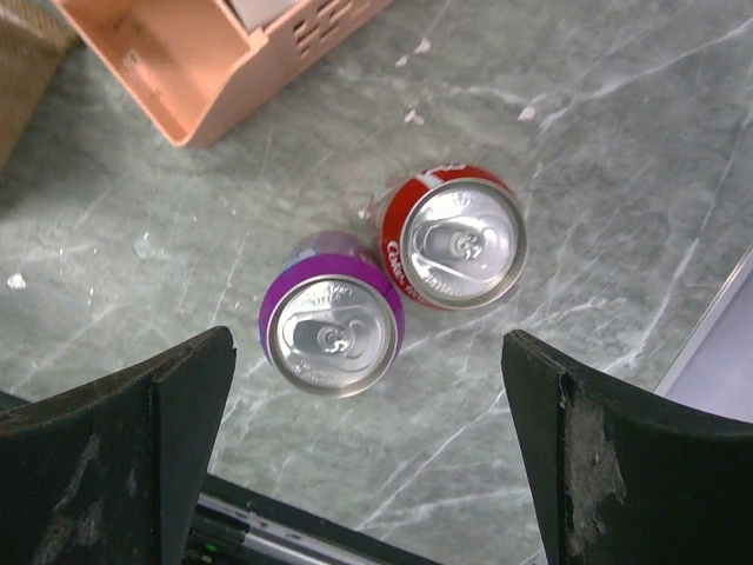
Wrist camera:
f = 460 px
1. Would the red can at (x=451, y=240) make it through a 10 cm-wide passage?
Yes.
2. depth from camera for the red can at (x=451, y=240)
18.8 cm.
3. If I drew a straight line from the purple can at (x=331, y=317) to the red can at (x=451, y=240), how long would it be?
5.8 cm.
